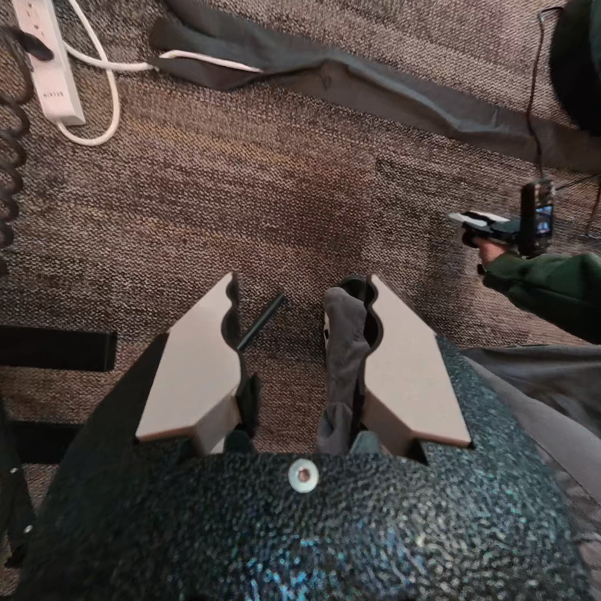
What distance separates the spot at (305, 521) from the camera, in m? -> 0.04 m
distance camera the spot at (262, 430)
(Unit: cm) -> 57 cm
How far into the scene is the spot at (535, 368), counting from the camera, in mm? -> 272 mm
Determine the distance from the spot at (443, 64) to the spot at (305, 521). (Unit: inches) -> 34 in
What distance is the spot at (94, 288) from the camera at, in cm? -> 49 cm
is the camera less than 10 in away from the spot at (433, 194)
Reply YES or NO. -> NO
